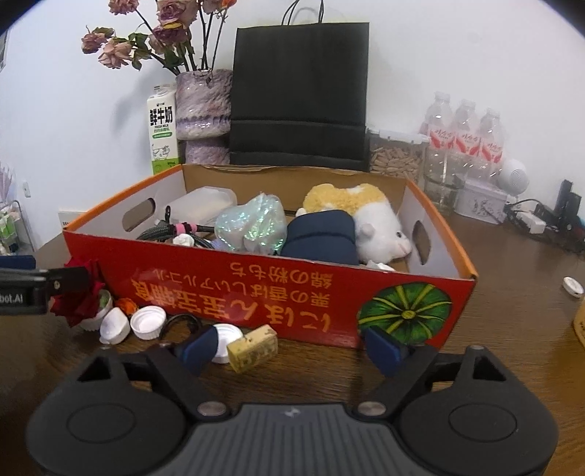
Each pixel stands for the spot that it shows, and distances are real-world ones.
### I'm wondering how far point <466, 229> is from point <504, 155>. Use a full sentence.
In the real scene, point <504, 155> and point <466, 229> are separated by 11.0 in, point to point.

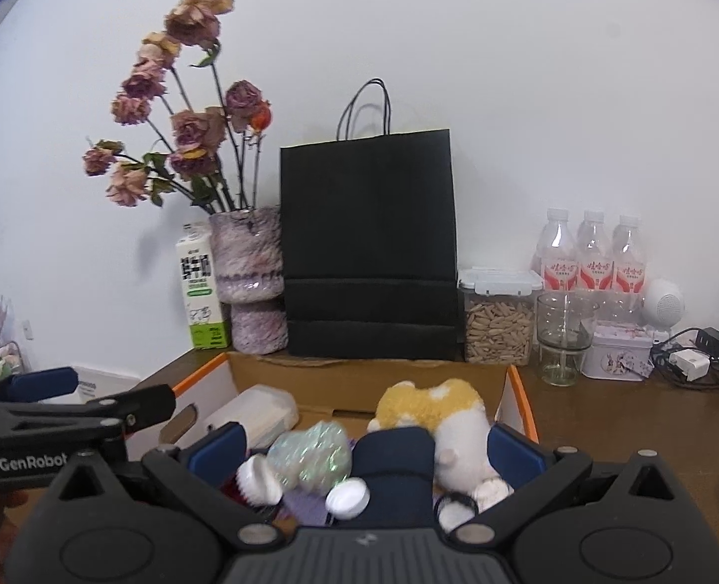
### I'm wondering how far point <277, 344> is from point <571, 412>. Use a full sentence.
In the real scene, point <571, 412> and point <277, 344> are separated by 18.3 in, point to point.

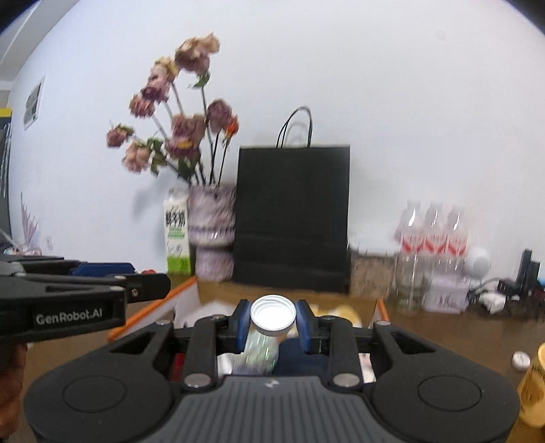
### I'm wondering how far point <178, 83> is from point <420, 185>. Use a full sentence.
In the real scene, point <420, 185> and point <178, 83> are separated by 30.9 in, point to point.

